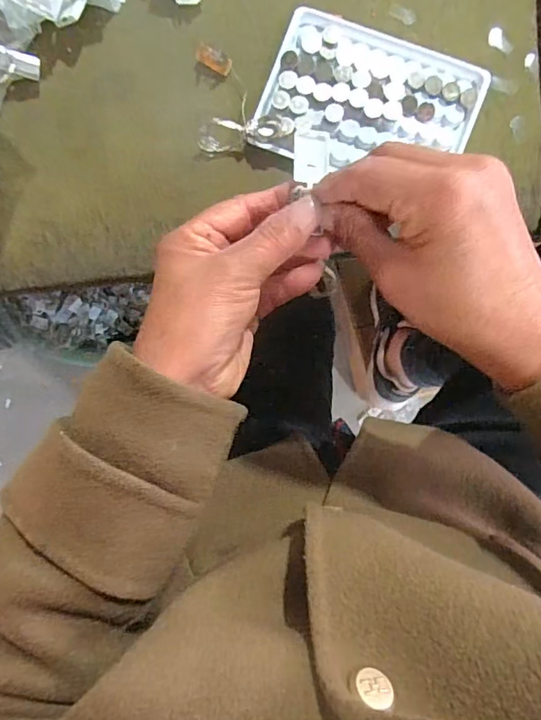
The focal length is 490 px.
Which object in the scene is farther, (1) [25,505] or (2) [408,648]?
(1) [25,505]

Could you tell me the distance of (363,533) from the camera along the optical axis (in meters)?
0.216

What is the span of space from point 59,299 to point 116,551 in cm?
69.3

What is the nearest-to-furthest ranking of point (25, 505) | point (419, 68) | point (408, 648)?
point (408, 648)
point (25, 505)
point (419, 68)

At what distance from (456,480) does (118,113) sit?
34.2 centimetres

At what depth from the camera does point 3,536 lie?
24.0 centimetres

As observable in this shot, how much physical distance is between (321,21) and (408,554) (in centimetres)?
31.3

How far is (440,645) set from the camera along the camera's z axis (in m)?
0.175

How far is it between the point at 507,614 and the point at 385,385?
59.8cm

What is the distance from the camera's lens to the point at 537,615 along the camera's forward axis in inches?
6.71

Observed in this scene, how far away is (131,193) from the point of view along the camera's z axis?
315mm

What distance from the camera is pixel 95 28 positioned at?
1.037 ft

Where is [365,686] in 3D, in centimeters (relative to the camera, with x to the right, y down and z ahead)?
(3.3, 11.3, 17.0)

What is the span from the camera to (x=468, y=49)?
1.032 feet

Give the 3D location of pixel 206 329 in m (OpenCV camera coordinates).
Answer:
(-0.031, -0.014, 0.235)

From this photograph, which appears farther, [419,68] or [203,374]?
[419,68]

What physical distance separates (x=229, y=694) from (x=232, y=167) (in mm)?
280

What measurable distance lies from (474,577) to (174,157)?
28.7 centimetres

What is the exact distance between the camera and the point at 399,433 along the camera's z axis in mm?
390

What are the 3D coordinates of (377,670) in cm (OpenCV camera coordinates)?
(3.8, 11.1, 17.4)

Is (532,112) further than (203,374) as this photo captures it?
Yes

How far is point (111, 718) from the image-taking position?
0.157 meters

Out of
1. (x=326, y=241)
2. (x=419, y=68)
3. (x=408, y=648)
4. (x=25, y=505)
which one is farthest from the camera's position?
(x=419, y=68)
